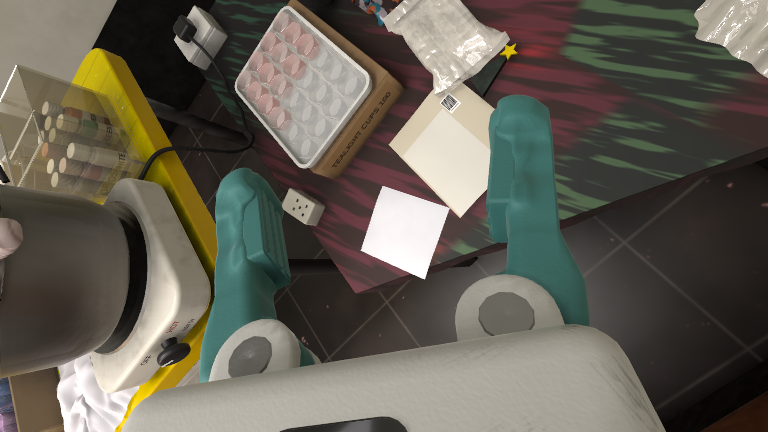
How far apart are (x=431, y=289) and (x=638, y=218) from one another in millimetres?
558

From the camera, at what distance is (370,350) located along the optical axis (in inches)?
46.19

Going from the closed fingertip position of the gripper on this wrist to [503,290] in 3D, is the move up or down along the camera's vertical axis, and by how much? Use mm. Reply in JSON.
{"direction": "down", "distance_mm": 32}

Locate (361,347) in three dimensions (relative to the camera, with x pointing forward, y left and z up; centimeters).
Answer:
(119.0, 7.3, -42.9)

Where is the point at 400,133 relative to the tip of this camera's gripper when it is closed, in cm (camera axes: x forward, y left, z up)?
(38.9, -2.6, 9.7)

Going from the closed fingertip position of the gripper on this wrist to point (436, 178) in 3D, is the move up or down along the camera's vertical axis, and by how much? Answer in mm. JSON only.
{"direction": "up", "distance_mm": 30}

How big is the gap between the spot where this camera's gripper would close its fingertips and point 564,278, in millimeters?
72

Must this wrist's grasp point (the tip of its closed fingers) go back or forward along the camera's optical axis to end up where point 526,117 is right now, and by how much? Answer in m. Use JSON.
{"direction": "back", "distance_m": 0.024}

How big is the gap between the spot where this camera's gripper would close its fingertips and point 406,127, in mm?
400

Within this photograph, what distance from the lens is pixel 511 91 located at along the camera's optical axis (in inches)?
17.49

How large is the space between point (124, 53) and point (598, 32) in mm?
1723

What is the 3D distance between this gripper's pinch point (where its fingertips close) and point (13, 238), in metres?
0.284

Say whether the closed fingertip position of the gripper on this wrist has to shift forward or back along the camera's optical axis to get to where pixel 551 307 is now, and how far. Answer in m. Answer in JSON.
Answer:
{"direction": "back", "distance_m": 0.059}

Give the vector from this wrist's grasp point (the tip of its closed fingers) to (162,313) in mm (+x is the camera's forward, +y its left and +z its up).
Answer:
(237, 215, -114)

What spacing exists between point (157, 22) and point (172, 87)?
0.293m

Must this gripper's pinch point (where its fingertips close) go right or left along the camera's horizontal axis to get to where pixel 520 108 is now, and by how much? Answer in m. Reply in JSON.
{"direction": "right", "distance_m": 0.039}

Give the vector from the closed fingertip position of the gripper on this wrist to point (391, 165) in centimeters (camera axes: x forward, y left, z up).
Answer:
(39.3, -1.3, 5.2)

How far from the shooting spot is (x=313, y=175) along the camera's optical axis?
1.908 ft

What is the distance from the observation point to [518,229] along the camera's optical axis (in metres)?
0.078

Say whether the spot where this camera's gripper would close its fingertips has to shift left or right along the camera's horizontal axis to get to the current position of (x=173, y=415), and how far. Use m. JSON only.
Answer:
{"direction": "left", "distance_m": 0.028}
